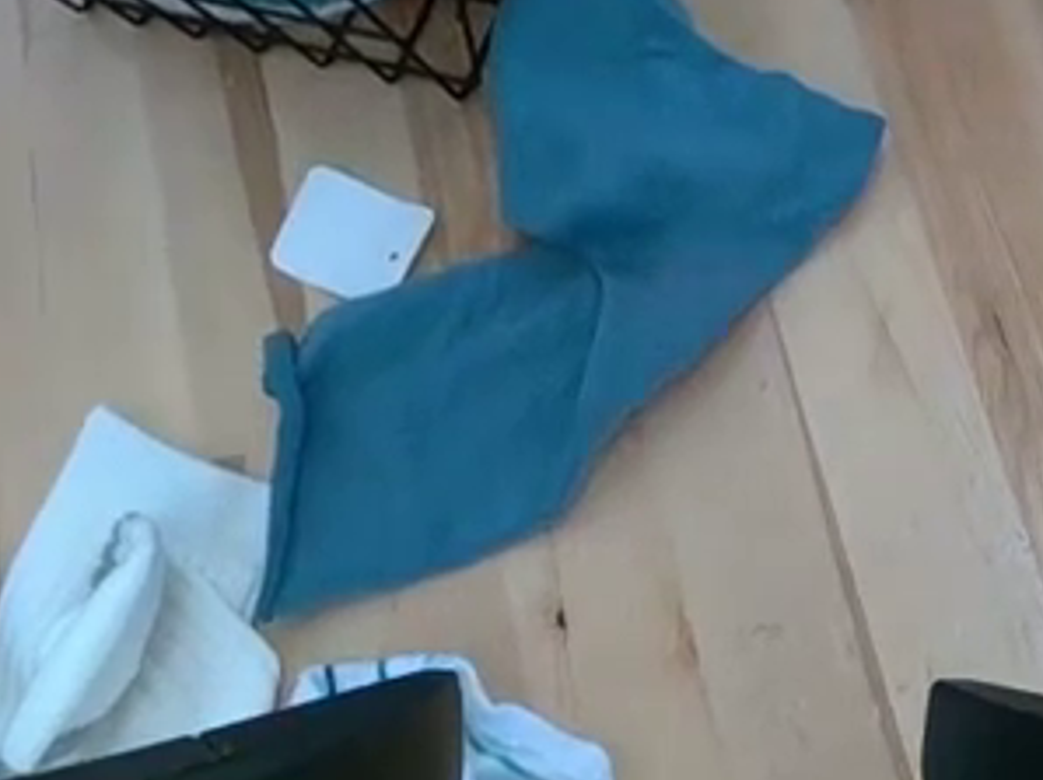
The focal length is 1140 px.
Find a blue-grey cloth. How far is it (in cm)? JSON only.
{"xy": [572, 316], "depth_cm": 31.7}
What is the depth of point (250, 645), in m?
0.319
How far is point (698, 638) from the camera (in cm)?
29.9
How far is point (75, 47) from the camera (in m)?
0.393
